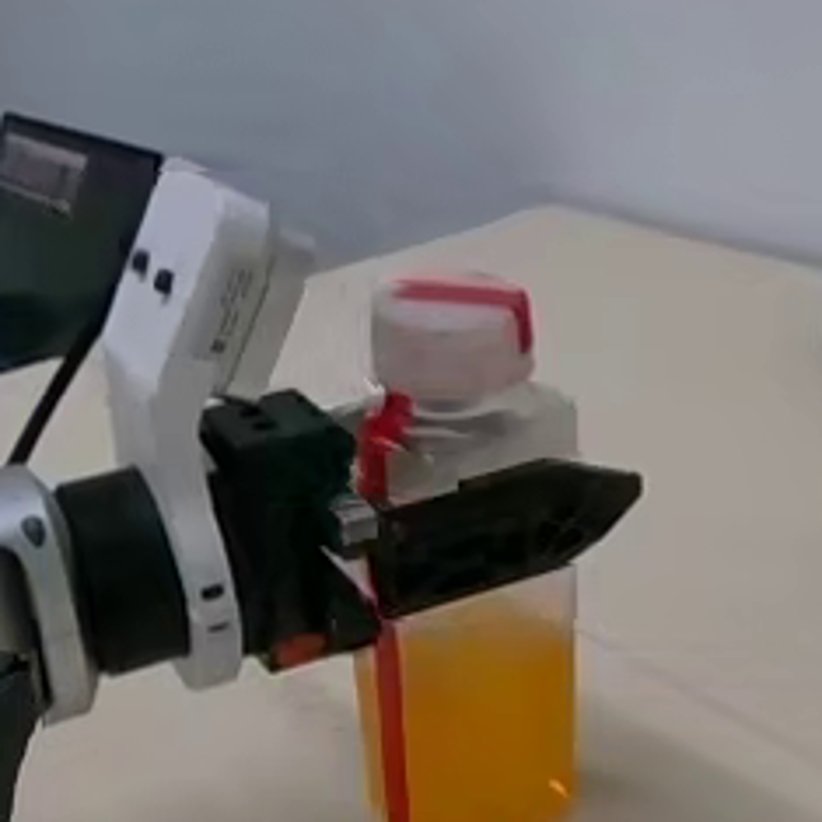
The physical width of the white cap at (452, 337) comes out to 37 millimetres.
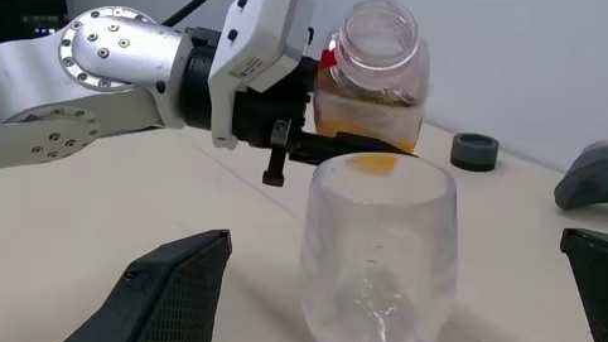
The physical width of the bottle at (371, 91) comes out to 56 millimetres.
